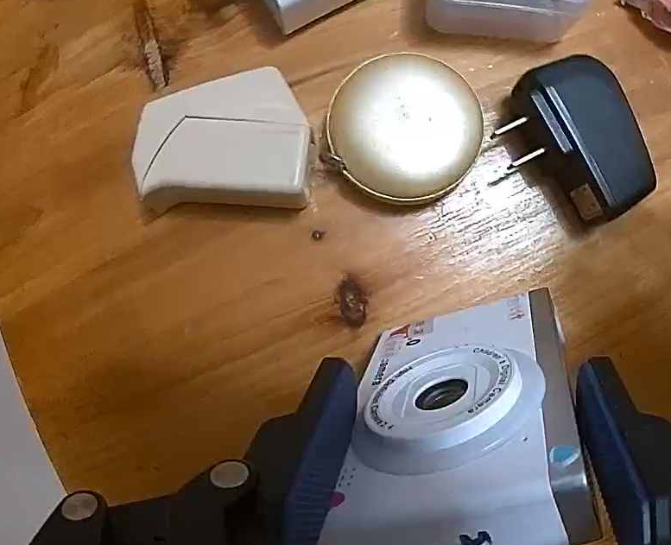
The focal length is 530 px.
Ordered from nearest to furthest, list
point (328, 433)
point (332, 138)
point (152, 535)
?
point (152, 535), point (328, 433), point (332, 138)

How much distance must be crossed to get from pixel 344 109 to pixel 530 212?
0.07 meters

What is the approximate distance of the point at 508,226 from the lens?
0.576 feet

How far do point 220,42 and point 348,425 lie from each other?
148 millimetres

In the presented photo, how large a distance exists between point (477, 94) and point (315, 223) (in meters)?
0.07

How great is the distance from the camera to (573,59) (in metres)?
0.16

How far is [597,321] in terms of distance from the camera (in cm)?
17.2

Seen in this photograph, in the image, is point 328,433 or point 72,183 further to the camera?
point 72,183

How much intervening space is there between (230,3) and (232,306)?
0.12 metres

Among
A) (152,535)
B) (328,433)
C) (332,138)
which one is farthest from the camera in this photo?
(332,138)

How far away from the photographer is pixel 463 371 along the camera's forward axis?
110 millimetres

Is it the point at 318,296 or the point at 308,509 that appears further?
the point at 318,296

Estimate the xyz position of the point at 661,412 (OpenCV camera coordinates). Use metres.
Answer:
(0.119, 0.056, 0.168)

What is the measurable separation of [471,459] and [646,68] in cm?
17.6

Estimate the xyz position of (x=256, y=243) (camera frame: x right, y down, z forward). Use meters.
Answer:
(-0.027, -0.010, 0.180)

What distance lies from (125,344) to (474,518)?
13.8 cm

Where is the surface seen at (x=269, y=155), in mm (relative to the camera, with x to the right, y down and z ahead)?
(-21, -35, 158)

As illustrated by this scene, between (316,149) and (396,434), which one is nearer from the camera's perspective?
(396,434)

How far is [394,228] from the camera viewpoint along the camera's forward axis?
17.8cm

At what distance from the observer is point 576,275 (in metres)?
0.17

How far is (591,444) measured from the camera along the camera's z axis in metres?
0.09

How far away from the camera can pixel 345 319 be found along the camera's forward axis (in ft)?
0.58

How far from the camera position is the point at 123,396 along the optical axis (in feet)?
0.58
